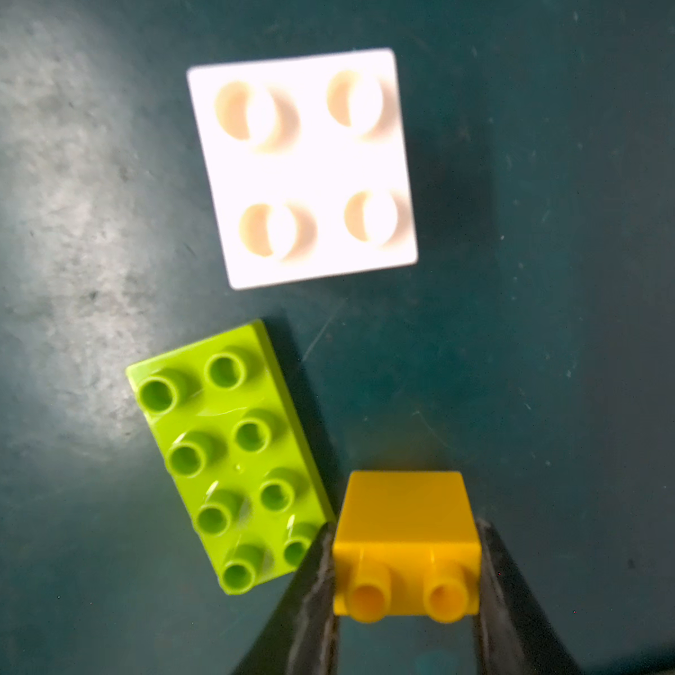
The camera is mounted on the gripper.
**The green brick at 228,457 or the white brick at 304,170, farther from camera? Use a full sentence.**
Comparing the green brick at 228,457 with the white brick at 304,170, the object at greater depth is the green brick.

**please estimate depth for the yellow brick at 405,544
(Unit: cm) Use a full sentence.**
The z-distance from the camera to the yellow brick at 405,544 is 7.9 centimeters.

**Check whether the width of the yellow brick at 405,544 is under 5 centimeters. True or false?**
true

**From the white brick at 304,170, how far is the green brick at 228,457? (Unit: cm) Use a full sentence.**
The distance of the white brick at 304,170 from the green brick at 228,457 is about 6.9 centimeters.

